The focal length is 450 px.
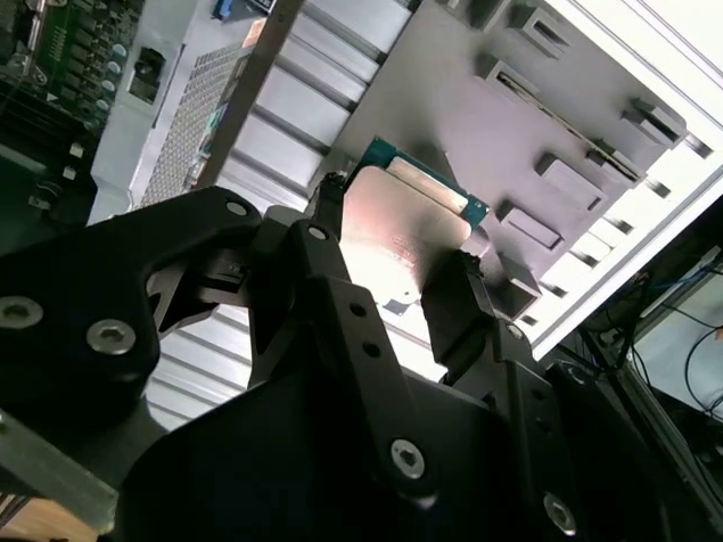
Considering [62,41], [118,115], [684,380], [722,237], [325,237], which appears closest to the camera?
[325,237]

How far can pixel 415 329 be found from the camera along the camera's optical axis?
0.45 metres

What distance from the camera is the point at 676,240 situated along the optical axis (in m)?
1.27

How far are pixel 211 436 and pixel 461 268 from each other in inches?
3.92

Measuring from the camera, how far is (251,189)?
0.37 m

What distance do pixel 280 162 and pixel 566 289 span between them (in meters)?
0.28

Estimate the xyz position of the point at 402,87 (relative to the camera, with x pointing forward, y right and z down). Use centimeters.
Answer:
(32.4, 2.9, -13.2)

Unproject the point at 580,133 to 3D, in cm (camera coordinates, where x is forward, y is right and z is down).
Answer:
(32.4, 15.8, -9.9)

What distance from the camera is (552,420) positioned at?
8.7 cm

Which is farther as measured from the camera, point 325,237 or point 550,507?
point 325,237

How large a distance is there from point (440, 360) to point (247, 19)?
0.702ft

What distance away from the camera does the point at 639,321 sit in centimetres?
119.1

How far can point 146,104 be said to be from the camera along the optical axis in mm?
174

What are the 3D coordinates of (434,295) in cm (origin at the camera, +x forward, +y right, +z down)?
(15.1, 2.4, 0.8)

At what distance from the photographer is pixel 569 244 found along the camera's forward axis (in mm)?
388

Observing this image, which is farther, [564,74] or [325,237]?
[564,74]

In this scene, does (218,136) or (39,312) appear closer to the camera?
(39,312)

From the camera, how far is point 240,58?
0.918 feet

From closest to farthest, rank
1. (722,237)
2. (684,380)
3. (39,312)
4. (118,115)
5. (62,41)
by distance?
(39,312) → (118,115) → (62,41) → (722,237) → (684,380)

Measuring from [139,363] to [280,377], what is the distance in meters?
0.02

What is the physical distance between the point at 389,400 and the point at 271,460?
0.065 feet

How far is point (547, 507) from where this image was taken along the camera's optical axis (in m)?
0.07

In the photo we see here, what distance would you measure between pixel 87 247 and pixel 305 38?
28.5 cm
